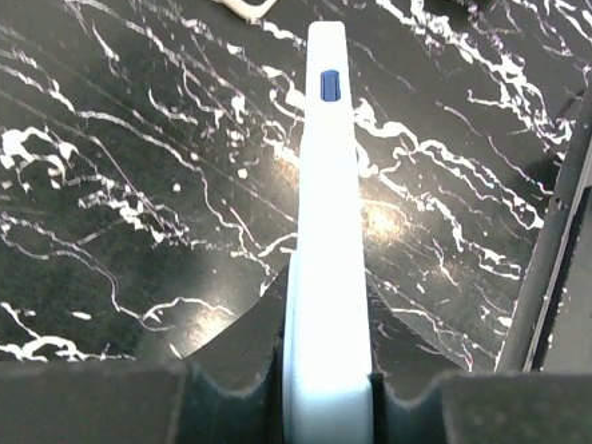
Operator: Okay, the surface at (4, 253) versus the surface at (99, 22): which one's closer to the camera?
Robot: surface at (4, 253)
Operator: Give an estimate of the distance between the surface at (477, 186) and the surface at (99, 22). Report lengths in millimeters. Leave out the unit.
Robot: 333
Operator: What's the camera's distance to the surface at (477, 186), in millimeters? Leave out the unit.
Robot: 459
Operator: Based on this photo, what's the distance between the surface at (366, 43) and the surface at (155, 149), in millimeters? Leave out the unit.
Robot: 212
